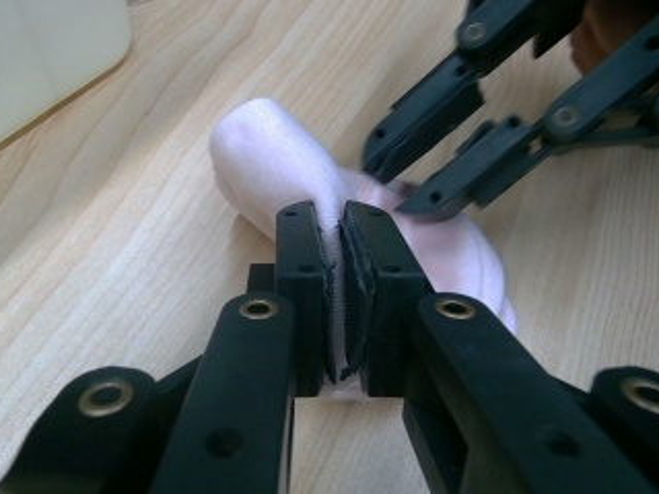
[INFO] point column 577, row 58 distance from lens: 17.7 cm
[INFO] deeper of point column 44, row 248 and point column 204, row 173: point column 204, row 173
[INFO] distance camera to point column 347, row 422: 12.9 cm
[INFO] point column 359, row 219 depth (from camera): 9.7 cm
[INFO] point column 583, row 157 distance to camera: 20.5 cm
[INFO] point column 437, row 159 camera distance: 19.0 cm
